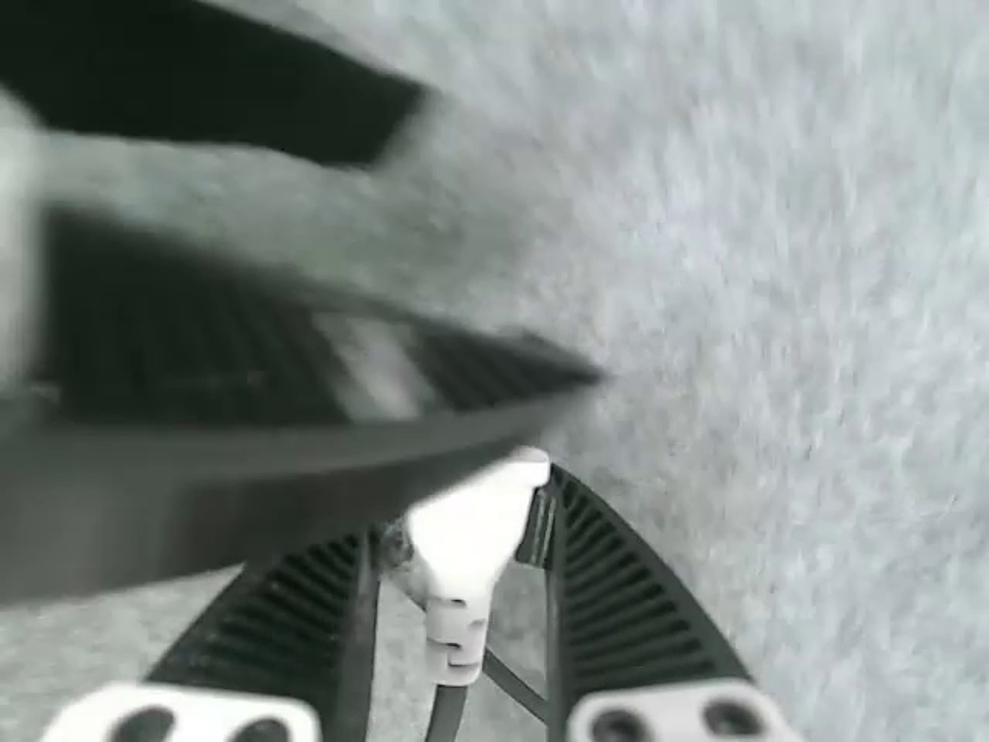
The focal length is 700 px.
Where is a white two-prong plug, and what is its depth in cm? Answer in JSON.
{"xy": [465, 538], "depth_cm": 11.5}
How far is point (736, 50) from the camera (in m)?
0.203
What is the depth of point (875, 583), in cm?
23.2
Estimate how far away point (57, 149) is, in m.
0.162
